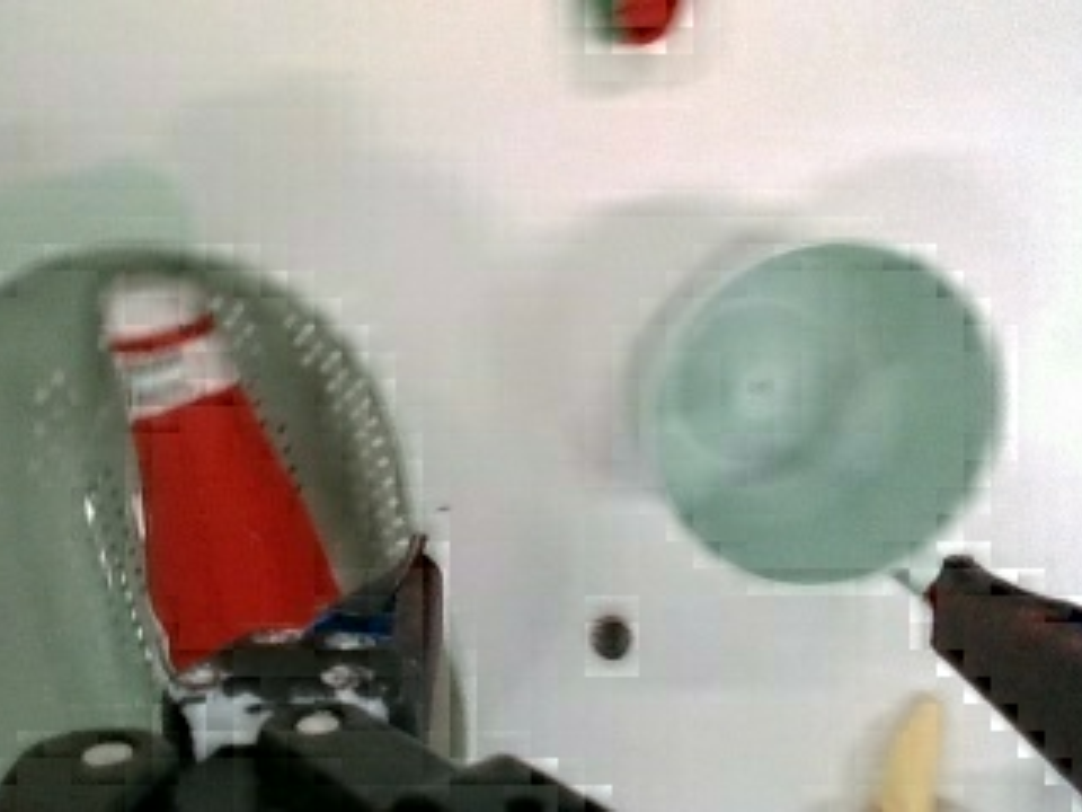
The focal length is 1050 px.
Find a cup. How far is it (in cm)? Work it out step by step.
Position in the image: (819, 407)
Endpoints: (685, 521), (972, 301)
Apparent size = √((972 − 685)² + (521 − 301)²) = 362 px
Actual size ≈ 14.0 cm
Distance = focal length × actual size ÷ apparent size = 1050 × 14.0 ÷ 362 = 40.6 cm
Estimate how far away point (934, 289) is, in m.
0.411
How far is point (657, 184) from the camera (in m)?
0.443
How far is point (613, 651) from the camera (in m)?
0.429
